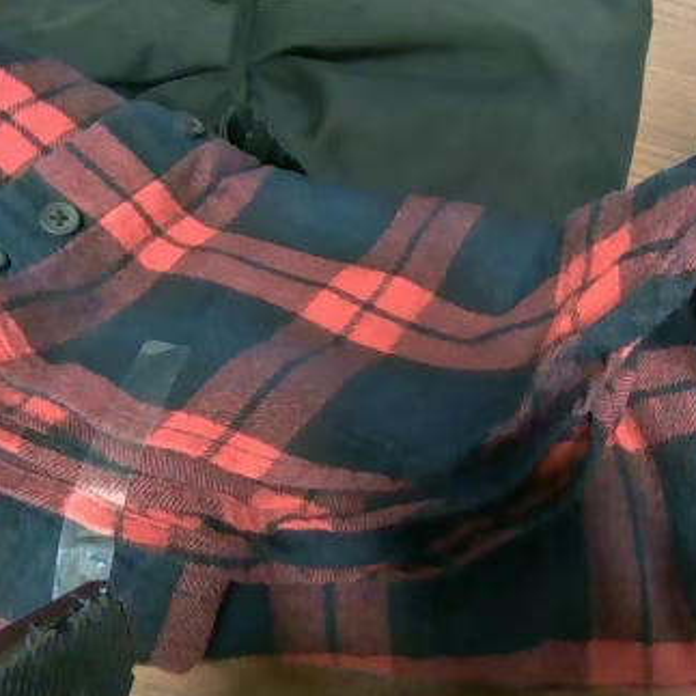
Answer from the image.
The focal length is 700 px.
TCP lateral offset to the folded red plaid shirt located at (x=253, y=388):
Left by 5.2 cm
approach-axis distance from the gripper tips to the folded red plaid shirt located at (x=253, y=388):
9.5 cm
